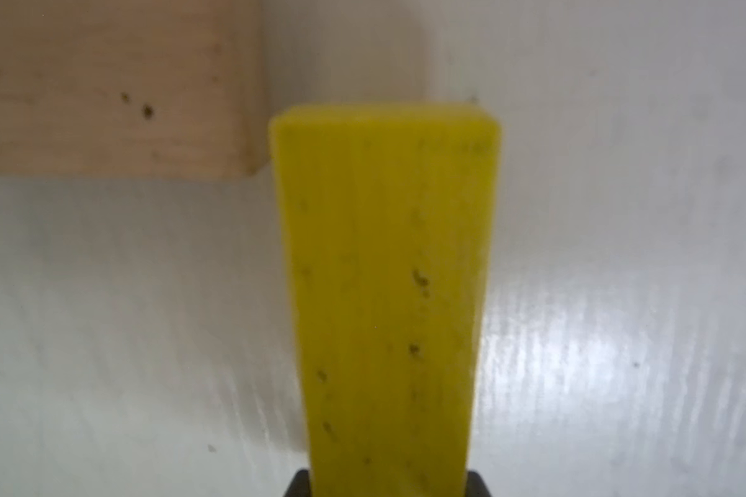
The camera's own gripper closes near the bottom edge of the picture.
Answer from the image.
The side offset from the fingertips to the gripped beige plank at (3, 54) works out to 5.5 centimeters left.
